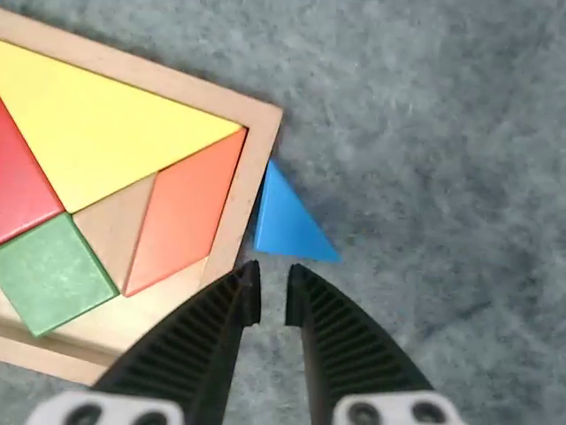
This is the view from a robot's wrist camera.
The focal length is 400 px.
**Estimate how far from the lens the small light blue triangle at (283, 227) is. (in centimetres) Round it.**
15 cm.

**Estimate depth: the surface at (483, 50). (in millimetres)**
152 mm.

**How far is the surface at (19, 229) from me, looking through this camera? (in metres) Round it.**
0.14 m.

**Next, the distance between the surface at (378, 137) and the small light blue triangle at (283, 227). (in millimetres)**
50 mm.

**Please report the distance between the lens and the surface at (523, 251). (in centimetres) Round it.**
16 cm.

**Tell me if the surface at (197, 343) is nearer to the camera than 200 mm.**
Yes.

